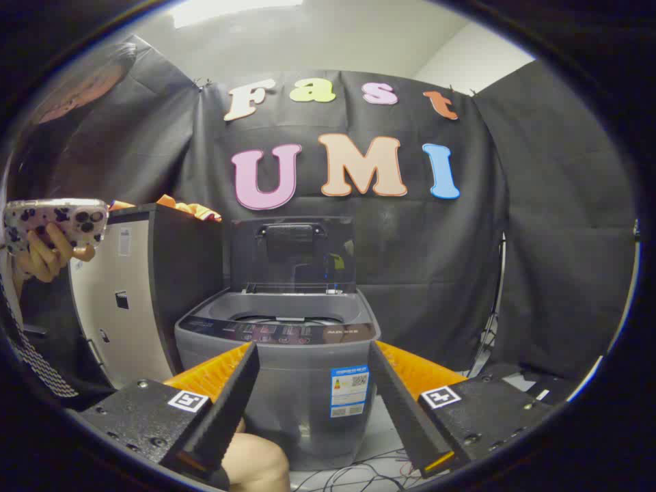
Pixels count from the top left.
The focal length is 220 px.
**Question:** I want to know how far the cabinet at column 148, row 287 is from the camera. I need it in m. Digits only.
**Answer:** 0.286

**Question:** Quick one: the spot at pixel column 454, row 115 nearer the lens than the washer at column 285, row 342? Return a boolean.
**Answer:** False

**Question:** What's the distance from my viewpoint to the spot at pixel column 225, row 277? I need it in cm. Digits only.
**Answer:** 62.1

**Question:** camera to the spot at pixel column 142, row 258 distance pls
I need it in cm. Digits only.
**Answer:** 28.6

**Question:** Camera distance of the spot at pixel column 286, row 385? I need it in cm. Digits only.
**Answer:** 27.8

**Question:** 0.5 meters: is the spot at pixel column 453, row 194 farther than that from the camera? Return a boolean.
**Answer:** True

